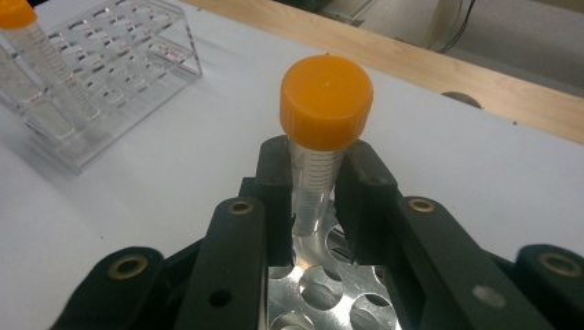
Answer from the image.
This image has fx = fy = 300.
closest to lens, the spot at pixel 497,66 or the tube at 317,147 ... the tube at 317,147
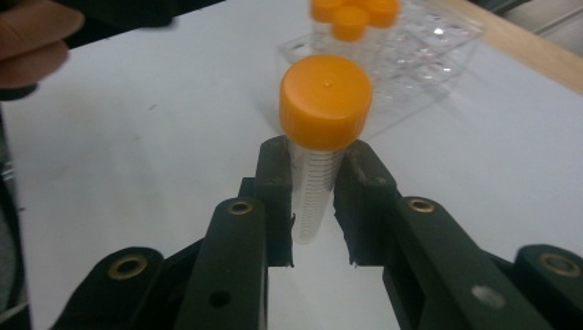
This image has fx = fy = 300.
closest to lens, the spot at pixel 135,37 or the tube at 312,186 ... the tube at 312,186
